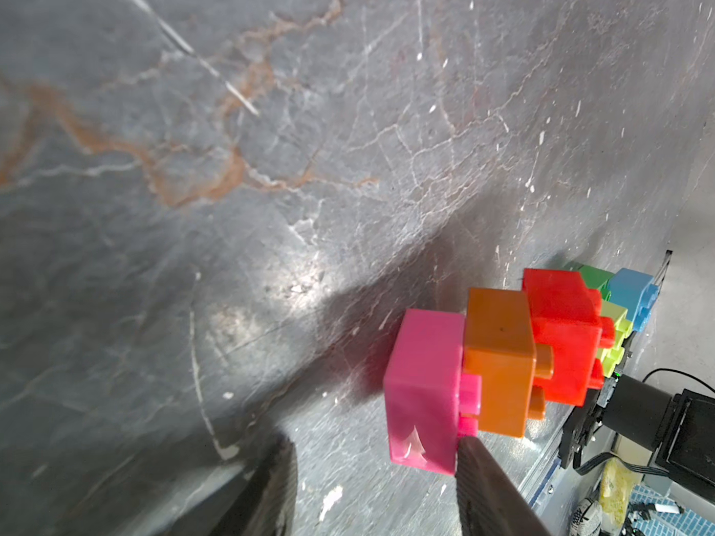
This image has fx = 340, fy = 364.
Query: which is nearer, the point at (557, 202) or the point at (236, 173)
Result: The point at (236, 173)
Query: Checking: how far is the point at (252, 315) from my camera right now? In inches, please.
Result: 3.0 inches
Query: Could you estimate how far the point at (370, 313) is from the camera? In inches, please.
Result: 3.9 inches
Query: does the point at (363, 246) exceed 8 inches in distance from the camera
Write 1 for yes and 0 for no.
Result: 0
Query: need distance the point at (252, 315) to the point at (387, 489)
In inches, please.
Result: 4.0 inches
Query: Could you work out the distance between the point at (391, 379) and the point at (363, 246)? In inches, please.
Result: 1.3 inches
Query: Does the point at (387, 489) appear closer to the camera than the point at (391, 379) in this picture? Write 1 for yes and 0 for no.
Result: 0
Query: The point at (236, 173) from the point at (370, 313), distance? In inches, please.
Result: 2.1 inches
